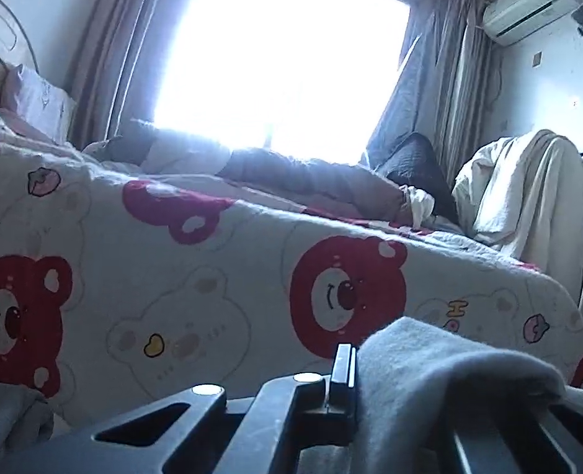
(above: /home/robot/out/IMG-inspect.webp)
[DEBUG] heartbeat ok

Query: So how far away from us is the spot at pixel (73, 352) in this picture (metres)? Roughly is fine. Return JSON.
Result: {"result_m": 0.7}
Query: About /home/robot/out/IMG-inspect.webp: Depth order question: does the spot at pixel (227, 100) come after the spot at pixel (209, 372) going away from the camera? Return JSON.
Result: {"result": true}
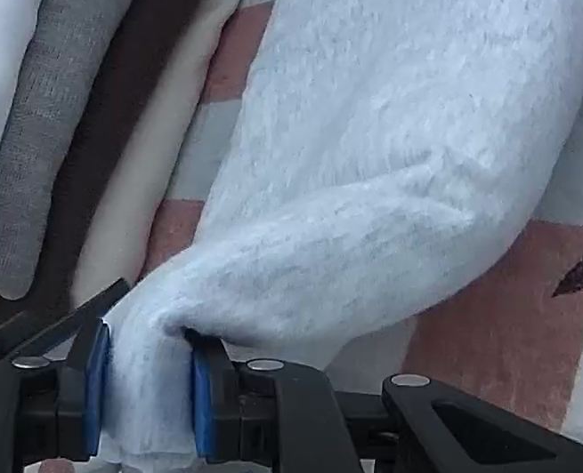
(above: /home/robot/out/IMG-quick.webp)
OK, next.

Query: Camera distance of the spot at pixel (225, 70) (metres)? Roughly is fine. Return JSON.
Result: {"result_m": 0.4}
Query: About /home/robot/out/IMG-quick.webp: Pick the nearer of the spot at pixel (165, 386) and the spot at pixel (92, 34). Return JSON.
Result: {"result": "spot at pixel (165, 386)"}
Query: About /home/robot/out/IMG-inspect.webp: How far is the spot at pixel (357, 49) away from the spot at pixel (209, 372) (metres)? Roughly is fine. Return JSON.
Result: {"result_m": 2.5}
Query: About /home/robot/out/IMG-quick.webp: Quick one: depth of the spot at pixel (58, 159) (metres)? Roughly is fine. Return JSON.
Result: {"result_m": 0.3}
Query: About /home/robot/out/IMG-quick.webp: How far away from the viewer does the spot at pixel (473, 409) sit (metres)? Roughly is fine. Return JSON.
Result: {"result_m": 0.1}
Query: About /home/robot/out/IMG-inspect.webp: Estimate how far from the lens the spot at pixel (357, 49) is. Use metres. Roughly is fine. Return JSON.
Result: {"result_m": 2.7}
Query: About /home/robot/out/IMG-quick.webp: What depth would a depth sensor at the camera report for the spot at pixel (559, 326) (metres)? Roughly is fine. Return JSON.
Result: {"result_m": 0.2}
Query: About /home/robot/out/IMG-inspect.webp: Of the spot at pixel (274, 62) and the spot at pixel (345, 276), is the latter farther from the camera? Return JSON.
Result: {"result": false}
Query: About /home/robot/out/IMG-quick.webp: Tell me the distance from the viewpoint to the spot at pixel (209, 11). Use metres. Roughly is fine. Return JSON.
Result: {"result_m": 0.4}
